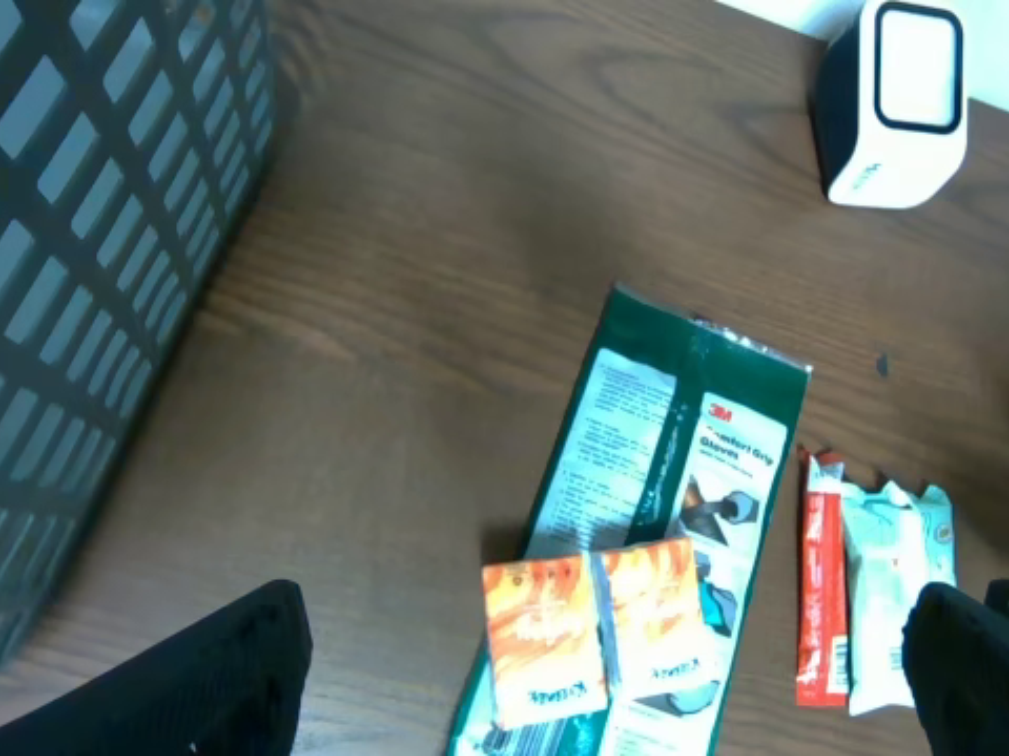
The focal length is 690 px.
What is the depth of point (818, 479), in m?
0.416
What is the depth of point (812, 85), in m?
0.535
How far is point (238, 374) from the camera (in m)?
0.367
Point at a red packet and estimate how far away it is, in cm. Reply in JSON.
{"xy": [822, 637], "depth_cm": 39.8}
